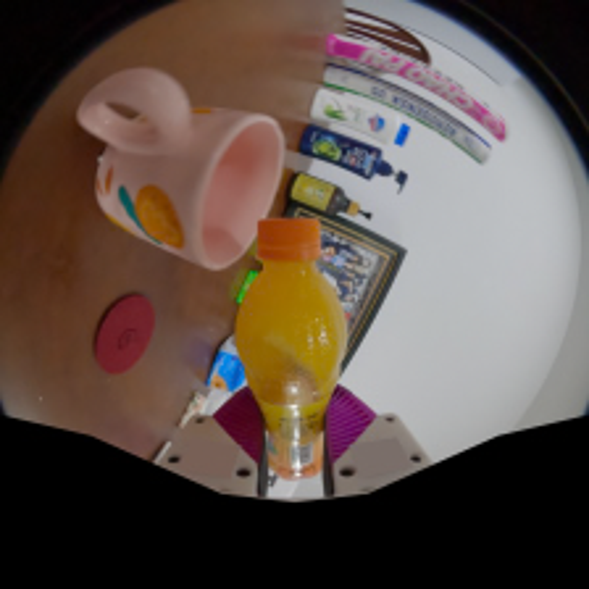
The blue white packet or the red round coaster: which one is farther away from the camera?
blue white packet

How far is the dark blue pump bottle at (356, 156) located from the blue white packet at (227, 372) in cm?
58.8

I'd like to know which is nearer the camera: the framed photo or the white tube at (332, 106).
white tube

